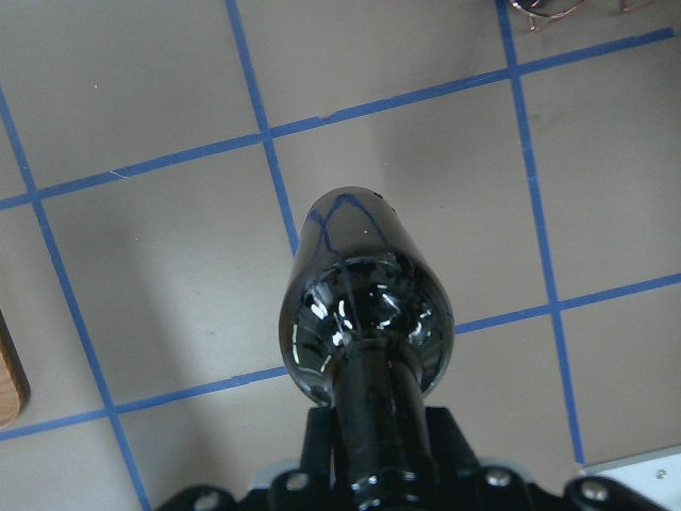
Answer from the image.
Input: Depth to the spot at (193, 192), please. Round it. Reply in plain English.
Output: Somewhere near 0.49 m.
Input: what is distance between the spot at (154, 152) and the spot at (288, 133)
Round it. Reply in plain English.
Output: Around 0.13 m.
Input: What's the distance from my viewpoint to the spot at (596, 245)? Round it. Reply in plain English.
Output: Estimated at 0.50 m.
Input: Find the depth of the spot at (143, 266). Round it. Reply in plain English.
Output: About 0.50 m from the camera.
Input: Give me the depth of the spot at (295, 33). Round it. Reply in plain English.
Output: About 0.46 m.
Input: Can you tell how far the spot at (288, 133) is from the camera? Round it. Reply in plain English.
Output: Close to 0.48 m.
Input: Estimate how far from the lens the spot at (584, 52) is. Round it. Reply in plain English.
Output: Somewhere near 0.46 m.
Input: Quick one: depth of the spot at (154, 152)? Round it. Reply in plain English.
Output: 0.48 m, roughly.
